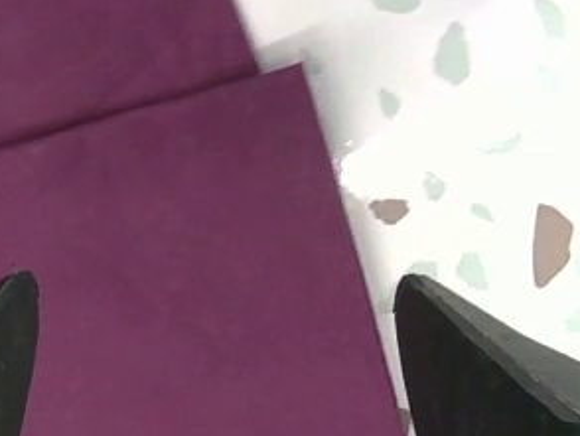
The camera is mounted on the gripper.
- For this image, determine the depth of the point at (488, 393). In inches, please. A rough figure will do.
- 4 in
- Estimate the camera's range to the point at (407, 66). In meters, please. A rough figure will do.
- 0.22 m
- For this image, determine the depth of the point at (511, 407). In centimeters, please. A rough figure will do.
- 9 cm
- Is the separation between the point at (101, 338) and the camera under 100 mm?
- No
